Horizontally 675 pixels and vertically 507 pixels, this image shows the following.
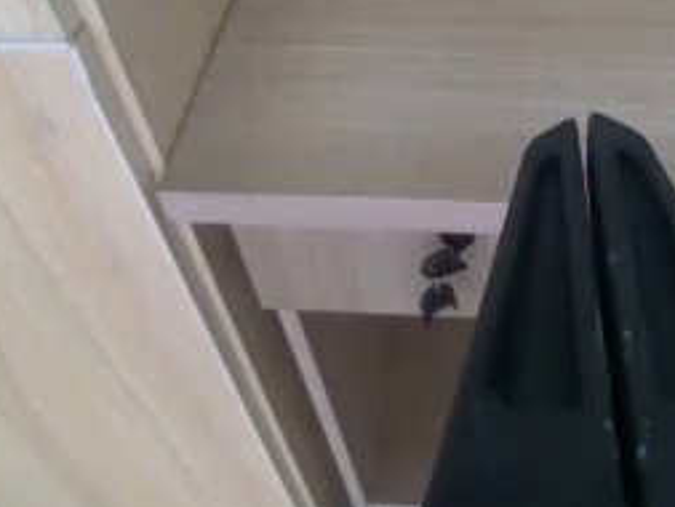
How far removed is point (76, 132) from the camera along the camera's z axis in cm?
44.3

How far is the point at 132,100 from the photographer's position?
450mm

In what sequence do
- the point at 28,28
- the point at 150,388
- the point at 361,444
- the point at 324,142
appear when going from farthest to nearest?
the point at 361,444
the point at 150,388
the point at 324,142
the point at 28,28

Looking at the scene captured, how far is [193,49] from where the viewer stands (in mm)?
515

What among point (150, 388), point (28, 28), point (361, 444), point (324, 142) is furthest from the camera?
point (361, 444)

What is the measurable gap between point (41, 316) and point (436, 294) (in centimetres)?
24.3

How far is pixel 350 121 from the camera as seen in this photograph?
0.493m

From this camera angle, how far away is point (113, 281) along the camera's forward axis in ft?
1.772

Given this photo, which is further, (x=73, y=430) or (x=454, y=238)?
(x=73, y=430)

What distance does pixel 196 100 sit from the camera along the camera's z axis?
0.519m

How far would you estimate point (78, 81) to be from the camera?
0.416m

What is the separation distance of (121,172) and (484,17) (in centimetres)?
23.1

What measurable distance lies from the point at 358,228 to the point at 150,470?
371mm

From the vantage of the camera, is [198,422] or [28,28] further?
[198,422]

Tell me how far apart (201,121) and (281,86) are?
49 mm

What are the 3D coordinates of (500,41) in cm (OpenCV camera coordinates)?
(9.8, -12.7, 51.4)

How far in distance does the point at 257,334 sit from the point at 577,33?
0.291 metres

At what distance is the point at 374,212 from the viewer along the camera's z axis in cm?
46.0

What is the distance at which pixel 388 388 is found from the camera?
0.890m

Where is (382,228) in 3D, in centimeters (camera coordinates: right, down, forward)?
(2.5, -1.3, 46.3)

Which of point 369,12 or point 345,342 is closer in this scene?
point 369,12

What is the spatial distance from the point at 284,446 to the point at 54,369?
183mm

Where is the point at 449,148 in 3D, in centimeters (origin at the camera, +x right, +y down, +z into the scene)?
(6.1, -5.7, 47.2)
